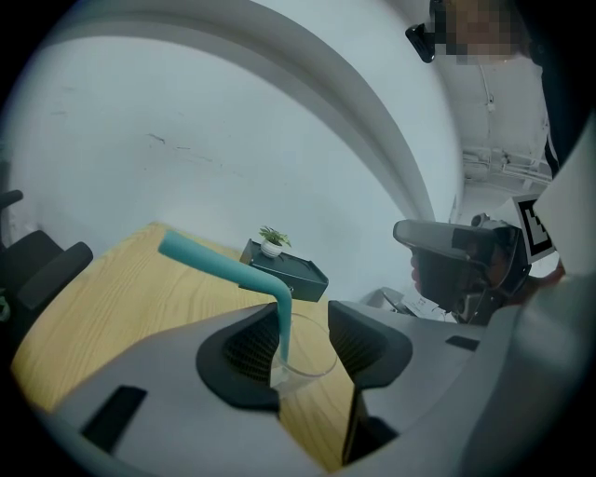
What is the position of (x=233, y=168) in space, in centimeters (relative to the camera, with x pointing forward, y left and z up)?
(40.3, 21.1, 22.0)

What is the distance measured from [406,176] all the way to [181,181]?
44.04 inches

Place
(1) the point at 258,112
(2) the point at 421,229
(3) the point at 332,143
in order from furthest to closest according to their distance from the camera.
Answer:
(3) the point at 332,143 > (1) the point at 258,112 > (2) the point at 421,229

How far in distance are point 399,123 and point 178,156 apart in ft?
2.76

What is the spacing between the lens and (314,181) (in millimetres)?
536

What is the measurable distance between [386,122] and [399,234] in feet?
2.06

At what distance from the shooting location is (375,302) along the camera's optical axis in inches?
48.14

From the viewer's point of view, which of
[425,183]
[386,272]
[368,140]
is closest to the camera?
[368,140]

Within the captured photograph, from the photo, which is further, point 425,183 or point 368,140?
point 425,183

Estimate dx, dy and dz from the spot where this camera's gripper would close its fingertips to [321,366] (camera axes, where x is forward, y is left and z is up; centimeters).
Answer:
(8.5, -3.2, -17.8)

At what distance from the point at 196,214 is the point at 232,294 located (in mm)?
304

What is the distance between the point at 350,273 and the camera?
0.84 metres

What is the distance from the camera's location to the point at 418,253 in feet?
0.42

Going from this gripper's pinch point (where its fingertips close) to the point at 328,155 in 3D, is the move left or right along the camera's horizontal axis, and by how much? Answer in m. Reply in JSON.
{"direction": "right", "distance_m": 0.112}

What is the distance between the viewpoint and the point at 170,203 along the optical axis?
0.35m

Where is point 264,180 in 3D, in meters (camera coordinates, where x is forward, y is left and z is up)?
(0.459, 0.117, 0.194)

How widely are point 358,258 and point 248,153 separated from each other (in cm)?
79.0

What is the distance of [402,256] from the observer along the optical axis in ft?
3.77

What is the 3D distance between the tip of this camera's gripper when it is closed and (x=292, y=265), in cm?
30.8

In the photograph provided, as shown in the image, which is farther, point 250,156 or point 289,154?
point 289,154

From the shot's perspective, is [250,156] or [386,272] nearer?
[250,156]

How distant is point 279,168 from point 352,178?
351mm

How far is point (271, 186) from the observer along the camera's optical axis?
0.48m

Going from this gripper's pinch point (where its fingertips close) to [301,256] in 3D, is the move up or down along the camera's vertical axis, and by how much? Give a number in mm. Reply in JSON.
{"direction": "down", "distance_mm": 39}

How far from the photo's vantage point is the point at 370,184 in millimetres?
671

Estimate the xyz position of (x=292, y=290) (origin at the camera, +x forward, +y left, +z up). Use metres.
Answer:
(0.362, 0.016, -0.145)

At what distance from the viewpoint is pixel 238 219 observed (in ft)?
1.53
